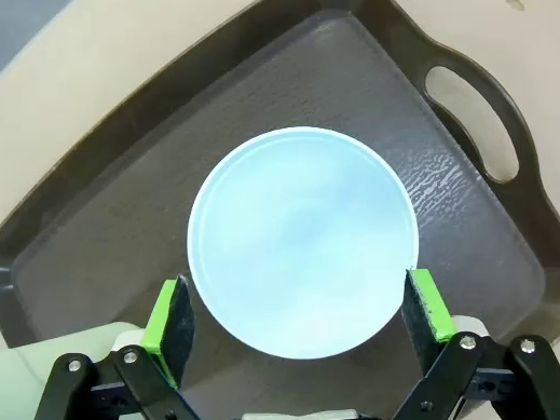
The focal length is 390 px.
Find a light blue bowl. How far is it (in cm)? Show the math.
Pixel: (304, 233)
Edge pixels: (188, 242), (418, 242)
Apparent span = 418 − 188 = 230 px
True span ≈ 11.3 cm
Distance = focal length × true span / apparent span = 390 × 11.3 / 230 = 19.2 cm
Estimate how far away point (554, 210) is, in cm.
21.0
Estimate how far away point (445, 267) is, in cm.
23.1
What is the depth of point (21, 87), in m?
0.27
